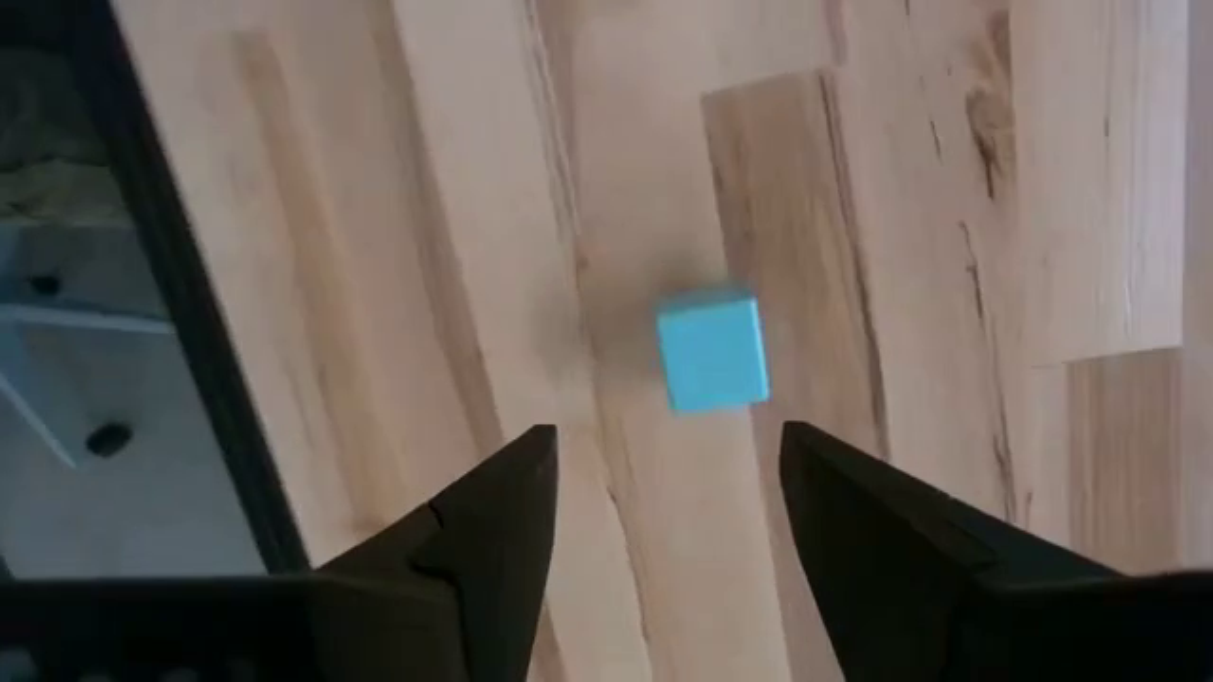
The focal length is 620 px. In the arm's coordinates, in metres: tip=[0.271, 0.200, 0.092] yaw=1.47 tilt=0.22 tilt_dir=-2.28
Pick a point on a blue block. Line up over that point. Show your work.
Blue block: at (709, 323)
Going straight down, the gripper lands at: (701, 352)
Offset right in the picture ≈ 0.002 m
Offset up in the picture ≈ 0.008 m
Picture right, in the arm's axes = (cos(yaw), sin(yaw)) = (cos(1.47), sin(1.47)) = (0.101, 0.995)
Picture up, in the arm's axes = (-sin(yaw), cos(yaw)) = (-0.995, 0.101)
Move = offset right × picture right + offset up × picture up = 0.002 × (0.101, 0.995) + 0.008 × (-0.995, 0.101) = (-0.008, 0.003) m
Goal = tip + move = (0.271, 0.200) + (-0.008, 0.003) = (0.263, 0.203) m
Length of the move = √((-0.008)² + 0.003²) = 0.009 m
Lined up before the move (within 0.02 m)? 0.009 < 0.02, so yes
